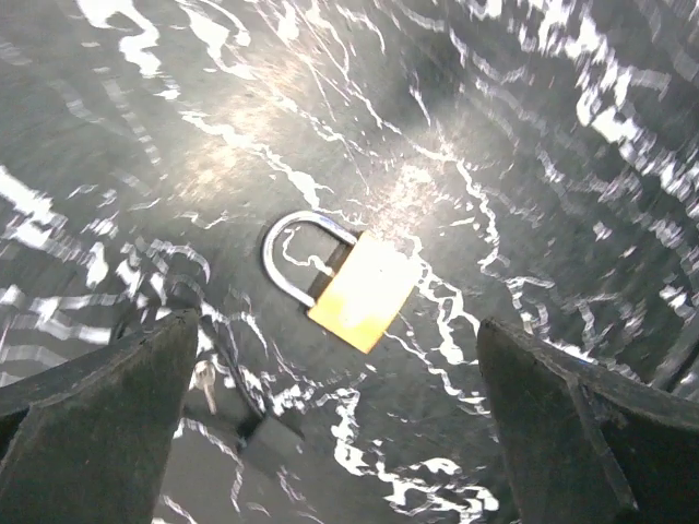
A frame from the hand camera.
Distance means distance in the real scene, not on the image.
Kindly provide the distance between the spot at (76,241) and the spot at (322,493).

234 millimeters

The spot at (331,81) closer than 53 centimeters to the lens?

Yep

